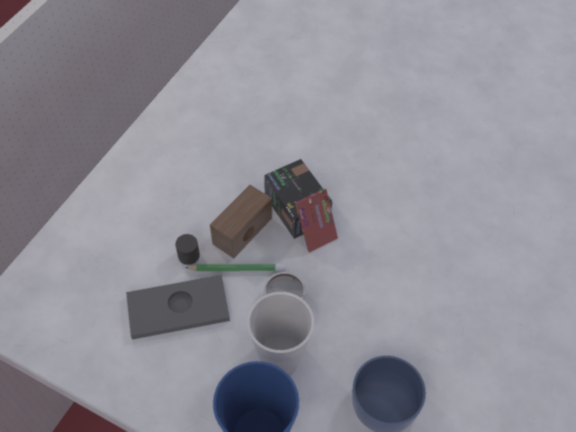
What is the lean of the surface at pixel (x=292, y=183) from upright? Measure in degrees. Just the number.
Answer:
90
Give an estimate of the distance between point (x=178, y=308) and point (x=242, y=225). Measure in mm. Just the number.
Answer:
133
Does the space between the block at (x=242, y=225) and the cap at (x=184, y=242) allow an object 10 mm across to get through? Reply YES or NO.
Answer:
YES.
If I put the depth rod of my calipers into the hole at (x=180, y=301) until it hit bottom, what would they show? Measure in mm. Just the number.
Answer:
7
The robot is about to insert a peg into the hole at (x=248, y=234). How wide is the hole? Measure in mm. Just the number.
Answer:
24
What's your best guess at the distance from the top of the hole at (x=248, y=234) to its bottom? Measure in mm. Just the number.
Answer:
7
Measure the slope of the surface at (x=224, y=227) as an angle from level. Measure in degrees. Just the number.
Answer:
1
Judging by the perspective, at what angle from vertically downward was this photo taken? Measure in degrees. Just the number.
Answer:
34
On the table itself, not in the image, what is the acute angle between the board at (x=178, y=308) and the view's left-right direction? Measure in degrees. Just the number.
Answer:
12
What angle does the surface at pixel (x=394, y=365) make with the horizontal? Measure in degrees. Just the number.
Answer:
87
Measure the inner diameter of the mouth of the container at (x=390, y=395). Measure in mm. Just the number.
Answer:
78
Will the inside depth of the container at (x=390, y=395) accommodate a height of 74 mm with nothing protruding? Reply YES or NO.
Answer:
NO.
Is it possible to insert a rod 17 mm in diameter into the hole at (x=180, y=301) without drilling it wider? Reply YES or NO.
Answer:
YES.
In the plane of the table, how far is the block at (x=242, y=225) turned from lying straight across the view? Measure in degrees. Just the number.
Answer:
53
